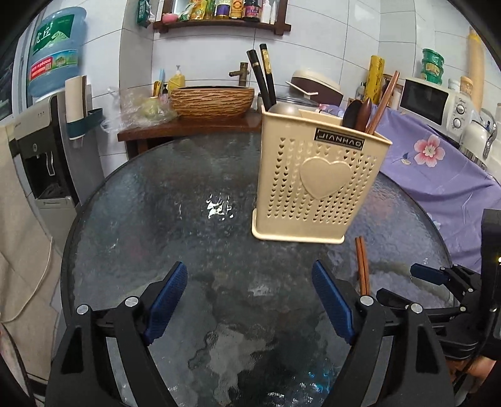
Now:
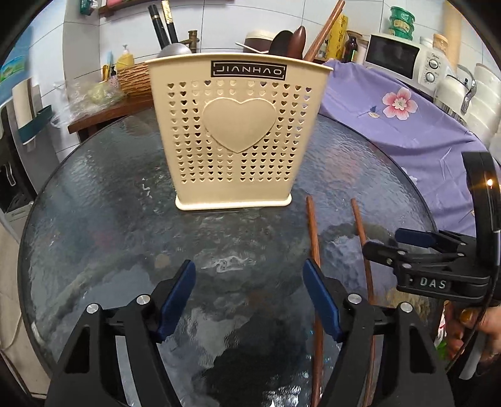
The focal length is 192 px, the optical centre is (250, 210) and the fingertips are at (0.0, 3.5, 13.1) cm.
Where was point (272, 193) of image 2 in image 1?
[332, 233]
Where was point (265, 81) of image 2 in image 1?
[349, 150]
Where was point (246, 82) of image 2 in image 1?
[336, 148]
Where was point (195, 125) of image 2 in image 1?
[293, 173]
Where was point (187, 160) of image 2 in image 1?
[277, 199]
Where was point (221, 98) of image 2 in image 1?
[317, 157]
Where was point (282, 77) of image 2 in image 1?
[360, 148]
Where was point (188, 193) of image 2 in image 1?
[267, 225]
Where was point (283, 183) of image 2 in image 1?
[342, 226]
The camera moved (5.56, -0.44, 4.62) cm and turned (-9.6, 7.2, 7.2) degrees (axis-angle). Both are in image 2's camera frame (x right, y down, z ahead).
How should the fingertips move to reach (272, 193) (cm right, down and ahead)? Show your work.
Same point in image 1: (332, 233)
Lens distortion: too large to triangulate
Depth ≈ 20.7 cm
Right of the camera = (x - centre x) × depth / focal length = (272 - 250) × 20.7 / 192 = 2.4 cm
Down from the camera = (y - centre y) × depth / focal length = (193 - 210) × 20.7 / 192 = -1.8 cm
Offset = (right, down, depth) - fingertips = (2.4, -1.8, 20.7) - (0.0, 3.5, 13.1) = (2.4, -5.3, 7.6) cm
Between the fingers? no
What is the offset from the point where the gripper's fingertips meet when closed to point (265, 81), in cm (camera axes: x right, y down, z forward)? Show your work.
Same point in image 1: (349, 150)
Lens distortion: too large to triangulate
Depth ≈ 11.5 cm
Right of the camera ≈ 1.1 cm
Down from the camera ≈ -9.2 cm
Offset = (right, down, depth) - fingertips = (1.1, -9.2, 11.5) - (0.0, 3.5, 13.1) = (1.1, -12.7, -1.6) cm
Between the fingers? no
